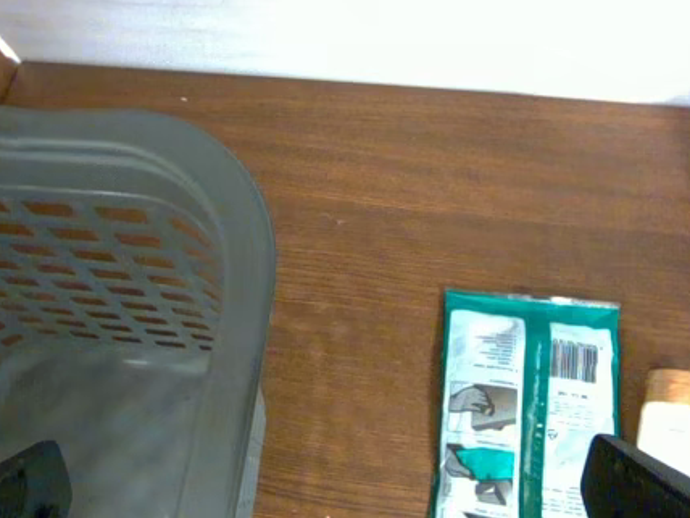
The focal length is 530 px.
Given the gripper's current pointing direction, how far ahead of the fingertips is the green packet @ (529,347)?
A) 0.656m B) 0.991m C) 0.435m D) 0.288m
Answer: D) 0.288m
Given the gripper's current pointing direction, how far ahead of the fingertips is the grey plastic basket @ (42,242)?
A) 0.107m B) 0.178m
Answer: B) 0.178m
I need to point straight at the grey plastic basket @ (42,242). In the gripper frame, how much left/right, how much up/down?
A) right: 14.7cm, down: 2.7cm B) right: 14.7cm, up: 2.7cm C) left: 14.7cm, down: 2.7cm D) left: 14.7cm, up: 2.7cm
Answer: C) left: 14.7cm, down: 2.7cm
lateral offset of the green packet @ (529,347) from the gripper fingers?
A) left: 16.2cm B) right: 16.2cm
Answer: B) right: 16.2cm
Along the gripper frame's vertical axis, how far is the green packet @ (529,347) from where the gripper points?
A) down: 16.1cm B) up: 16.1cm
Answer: A) down: 16.1cm
